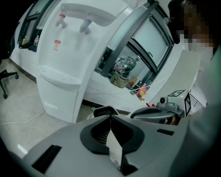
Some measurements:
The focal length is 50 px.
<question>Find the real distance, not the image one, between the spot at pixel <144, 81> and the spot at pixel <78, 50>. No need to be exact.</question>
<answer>Roughly 1.28 m.</answer>
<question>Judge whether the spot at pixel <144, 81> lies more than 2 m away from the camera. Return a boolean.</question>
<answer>False</answer>
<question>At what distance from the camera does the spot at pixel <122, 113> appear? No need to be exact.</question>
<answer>Roughly 0.86 m.</answer>
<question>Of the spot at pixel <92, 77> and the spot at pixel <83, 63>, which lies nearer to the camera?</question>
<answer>The spot at pixel <83, 63>.</answer>
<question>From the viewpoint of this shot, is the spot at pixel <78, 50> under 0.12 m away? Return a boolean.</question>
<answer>False</answer>
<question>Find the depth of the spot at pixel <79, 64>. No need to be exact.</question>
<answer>Roughly 0.18 m.</answer>
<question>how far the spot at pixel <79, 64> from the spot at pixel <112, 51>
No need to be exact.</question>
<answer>Roughly 0.67 m.</answer>
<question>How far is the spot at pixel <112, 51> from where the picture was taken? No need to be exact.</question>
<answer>Roughly 0.66 m.</answer>
